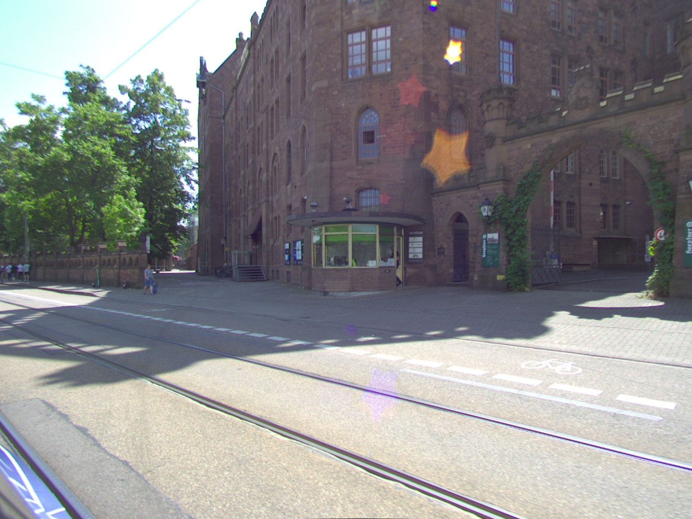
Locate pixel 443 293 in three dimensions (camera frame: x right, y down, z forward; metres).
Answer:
(3.67, 1.25, 16.09)

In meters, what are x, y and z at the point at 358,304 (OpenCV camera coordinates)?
(0.44, 1.51, 14.94)

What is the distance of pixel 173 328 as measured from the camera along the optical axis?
10830 millimetres

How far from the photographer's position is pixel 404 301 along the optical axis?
14.8m

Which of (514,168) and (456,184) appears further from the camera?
(456,184)

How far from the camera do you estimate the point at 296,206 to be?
79.5ft

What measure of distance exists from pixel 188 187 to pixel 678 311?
46822mm

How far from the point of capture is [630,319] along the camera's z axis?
30.2ft

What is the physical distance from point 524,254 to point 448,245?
12.3ft

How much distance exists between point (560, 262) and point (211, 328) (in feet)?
44.7

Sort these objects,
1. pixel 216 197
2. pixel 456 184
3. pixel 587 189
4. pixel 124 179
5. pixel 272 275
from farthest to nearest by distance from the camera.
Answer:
pixel 216 197, pixel 124 179, pixel 272 275, pixel 587 189, pixel 456 184

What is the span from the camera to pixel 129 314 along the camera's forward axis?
1443 centimetres

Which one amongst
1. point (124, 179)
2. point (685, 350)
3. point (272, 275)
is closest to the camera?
point (685, 350)

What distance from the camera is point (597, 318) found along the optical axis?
31.4 ft

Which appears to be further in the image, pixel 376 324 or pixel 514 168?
pixel 514 168

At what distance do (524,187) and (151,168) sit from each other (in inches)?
1522

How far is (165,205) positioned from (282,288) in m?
27.4

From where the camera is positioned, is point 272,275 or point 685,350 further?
point 272,275

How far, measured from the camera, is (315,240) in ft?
59.0

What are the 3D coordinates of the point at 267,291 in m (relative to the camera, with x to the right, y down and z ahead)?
(-4.11, 1.64, 23.10)

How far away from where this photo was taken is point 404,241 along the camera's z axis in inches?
749

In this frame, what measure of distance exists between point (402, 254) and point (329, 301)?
441 cm

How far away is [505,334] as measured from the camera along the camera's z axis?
28.9ft
